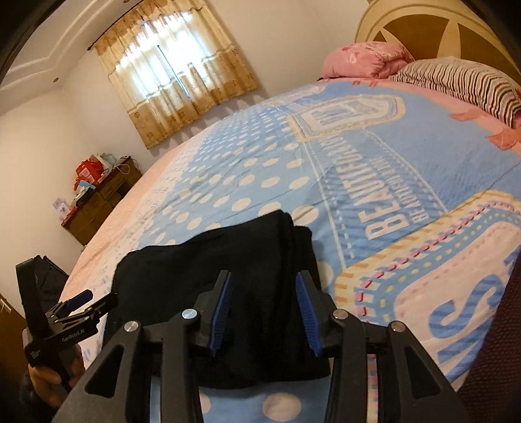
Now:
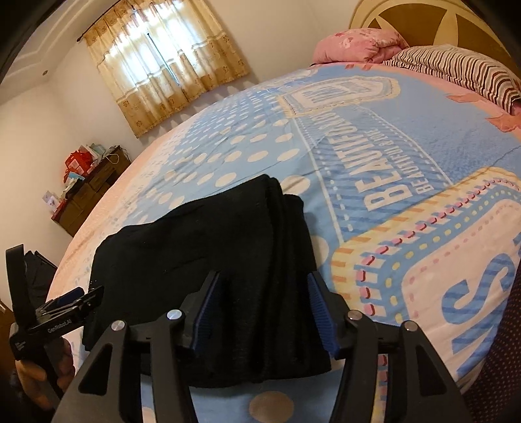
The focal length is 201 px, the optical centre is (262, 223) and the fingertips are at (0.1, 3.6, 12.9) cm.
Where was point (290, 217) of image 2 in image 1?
[299, 245]
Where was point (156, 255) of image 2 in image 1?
[182, 276]
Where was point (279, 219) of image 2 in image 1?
[288, 247]
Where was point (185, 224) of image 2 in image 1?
[209, 250]
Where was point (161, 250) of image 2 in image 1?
[187, 272]
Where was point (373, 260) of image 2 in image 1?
[370, 284]
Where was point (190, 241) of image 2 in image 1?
[214, 266]
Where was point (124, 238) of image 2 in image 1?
[148, 256]
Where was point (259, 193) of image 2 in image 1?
[272, 226]
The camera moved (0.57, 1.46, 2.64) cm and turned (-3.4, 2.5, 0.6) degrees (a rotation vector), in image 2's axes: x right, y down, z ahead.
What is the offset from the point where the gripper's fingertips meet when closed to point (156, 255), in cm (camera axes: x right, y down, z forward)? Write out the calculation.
In image 1: (182, 276)
Lens distortion: too large to triangulate
Depth by eye ≈ 15.6 cm
Right of the camera ≈ -9.2 cm
Down from the camera ≈ 2.8 cm
Offset = (right, down, depth) - fingertips = (-9.2, 2.8, 15.6) - (0.1, 3.6, 12.9) = (-9.3, -0.8, 2.7) cm
Between the fingers? no
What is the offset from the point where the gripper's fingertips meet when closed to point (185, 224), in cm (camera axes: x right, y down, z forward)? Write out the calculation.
In image 1: (209, 250)
Lens distortion: too large to triangulate
Depth by eye ≈ 15.6 cm
Right of the camera ≈ -6.2 cm
Down from the camera ≈ 0.0 cm
Offset = (right, down, depth) - fingertips = (-6.2, 0.0, 15.6) - (0.1, 3.6, 12.9) = (-6.3, -3.6, 2.7) cm
Between the fingers? no
